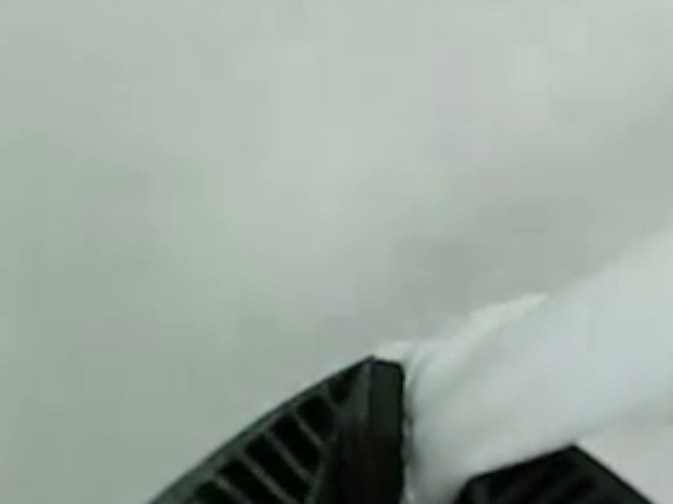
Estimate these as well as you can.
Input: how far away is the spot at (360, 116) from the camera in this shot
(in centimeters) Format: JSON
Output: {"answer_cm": 22.9}
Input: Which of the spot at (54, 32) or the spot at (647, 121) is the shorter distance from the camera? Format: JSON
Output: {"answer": "spot at (647, 121)"}
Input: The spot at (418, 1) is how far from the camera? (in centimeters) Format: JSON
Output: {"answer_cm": 23.2}
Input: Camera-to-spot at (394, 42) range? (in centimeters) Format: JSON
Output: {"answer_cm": 23.1}
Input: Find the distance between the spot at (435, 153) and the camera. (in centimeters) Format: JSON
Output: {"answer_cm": 21.9}
